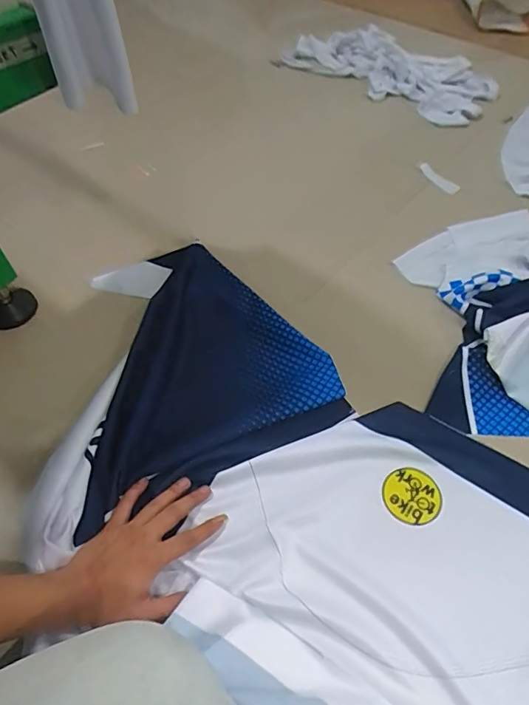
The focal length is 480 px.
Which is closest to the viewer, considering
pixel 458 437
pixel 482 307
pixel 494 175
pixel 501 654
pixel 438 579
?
pixel 501 654

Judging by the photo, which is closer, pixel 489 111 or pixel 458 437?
pixel 458 437

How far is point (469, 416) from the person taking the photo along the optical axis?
0.615m

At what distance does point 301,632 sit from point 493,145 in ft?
2.949

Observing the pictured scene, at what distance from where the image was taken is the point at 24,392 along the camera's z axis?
67.4 centimetres

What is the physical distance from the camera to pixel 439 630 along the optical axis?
493 mm

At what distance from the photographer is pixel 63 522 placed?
0.536 m

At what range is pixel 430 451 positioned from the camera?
23.63 inches

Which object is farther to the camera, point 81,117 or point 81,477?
point 81,117

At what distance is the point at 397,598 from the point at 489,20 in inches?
51.75

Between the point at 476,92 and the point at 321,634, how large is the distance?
106.1 centimetres

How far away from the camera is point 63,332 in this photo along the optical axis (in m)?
0.747

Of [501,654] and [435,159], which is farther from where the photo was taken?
[435,159]

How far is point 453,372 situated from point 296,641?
1.248ft

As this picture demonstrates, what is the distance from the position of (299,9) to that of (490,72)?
0.557 m

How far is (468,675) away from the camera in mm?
465

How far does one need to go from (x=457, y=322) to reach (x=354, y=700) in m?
0.486

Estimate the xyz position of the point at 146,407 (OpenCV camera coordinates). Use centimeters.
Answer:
(-15.8, 7.4, 64.9)

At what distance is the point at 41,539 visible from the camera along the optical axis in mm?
514

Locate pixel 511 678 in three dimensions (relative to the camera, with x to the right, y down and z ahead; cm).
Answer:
(23.6, 31.1, 46.2)

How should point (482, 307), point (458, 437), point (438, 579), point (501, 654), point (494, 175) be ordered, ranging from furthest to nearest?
1. point (494, 175)
2. point (482, 307)
3. point (458, 437)
4. point (438, 579)
5. point (501, 654)

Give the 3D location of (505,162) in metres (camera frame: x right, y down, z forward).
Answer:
(0.442, -0.349, 0.884)

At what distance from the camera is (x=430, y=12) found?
1288 millimetres
